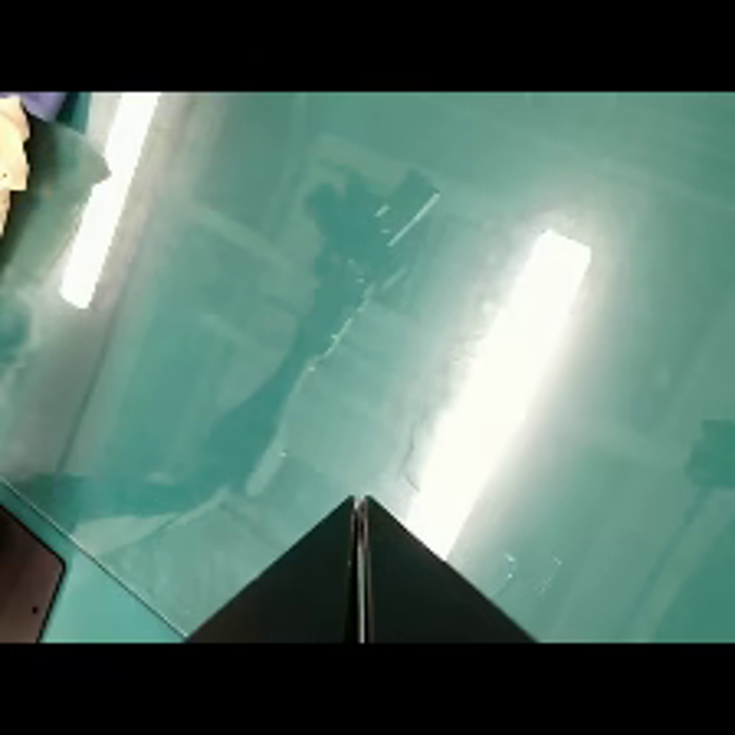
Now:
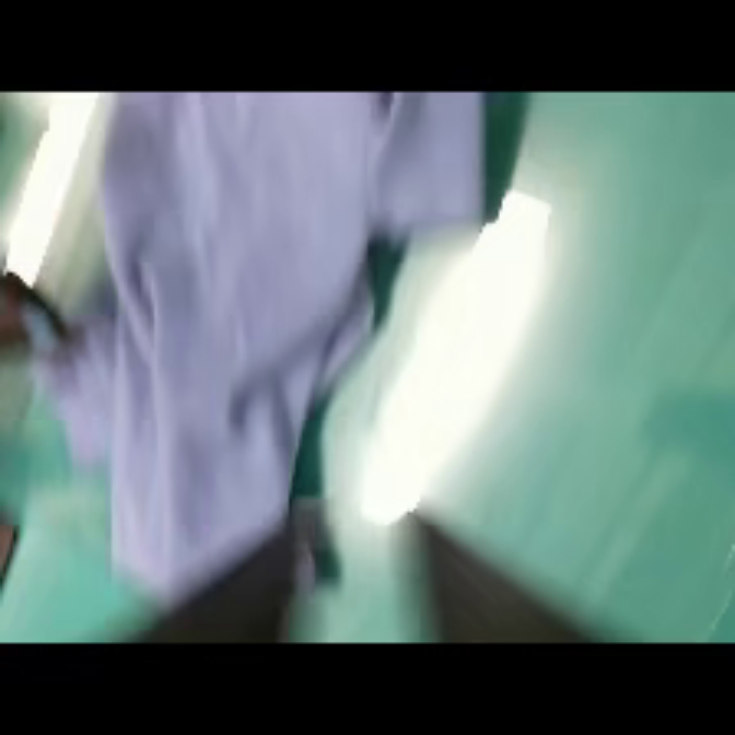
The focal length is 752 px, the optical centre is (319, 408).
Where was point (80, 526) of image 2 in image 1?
[123, 559]
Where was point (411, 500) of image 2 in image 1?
[444, 544]
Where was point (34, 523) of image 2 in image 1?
[80, 555]
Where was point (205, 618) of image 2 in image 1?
on the gripper
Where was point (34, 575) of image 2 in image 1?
[78, 606]
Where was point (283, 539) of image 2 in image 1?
on the gripper
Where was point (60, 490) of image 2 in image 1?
[105, 524]
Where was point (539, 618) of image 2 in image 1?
on the gripper
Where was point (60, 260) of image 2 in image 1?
[113, 305]
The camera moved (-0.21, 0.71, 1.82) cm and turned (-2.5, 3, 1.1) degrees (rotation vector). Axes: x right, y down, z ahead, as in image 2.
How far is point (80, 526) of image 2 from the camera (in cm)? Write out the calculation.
In image 1: (123, 559)
Lens distortion: small
With the camera's turn undone = (123, 559) rotated by (2.5, -3, -1.1) degrees = (85, 531)
Disparity in x = 85 - 80 = 5 px, too small to triangulate
Depth by eye ~ 60.5 cm
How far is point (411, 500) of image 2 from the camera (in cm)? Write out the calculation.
In image 1: (444, 544)
Lens distortion: small
With the camera's turn undone = (444, 544) rotated by (2.5, -3, -1.1) degrees = (405, 507)
Disparity in y = 507 - 500 = 7 px, too small to triangulate
Depth by eye ~ 46.5 cm
